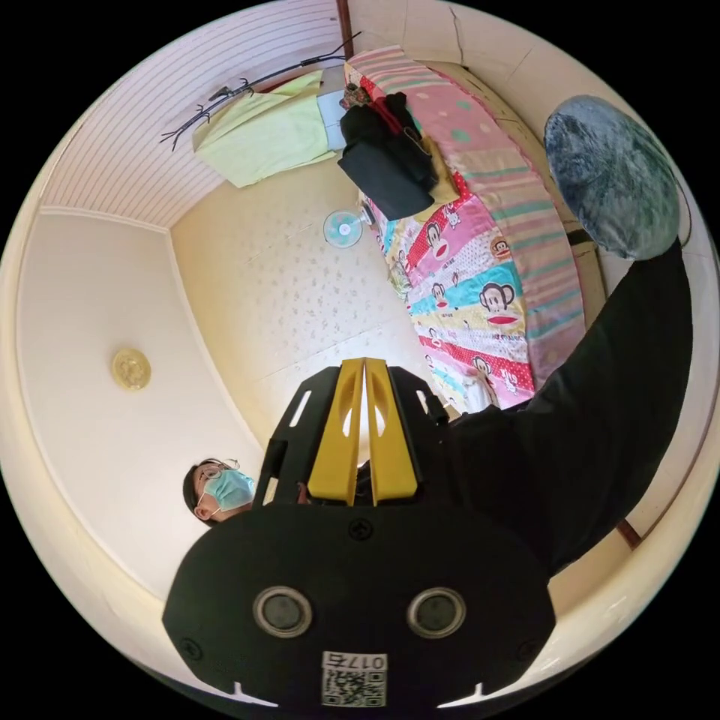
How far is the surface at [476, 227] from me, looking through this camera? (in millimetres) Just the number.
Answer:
525
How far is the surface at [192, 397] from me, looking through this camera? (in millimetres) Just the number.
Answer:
1991
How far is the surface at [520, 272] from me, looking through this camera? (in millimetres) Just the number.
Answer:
489
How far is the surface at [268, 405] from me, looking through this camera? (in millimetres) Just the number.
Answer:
2626
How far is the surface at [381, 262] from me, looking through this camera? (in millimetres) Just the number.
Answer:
2098
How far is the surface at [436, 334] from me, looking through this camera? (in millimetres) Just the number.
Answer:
1566
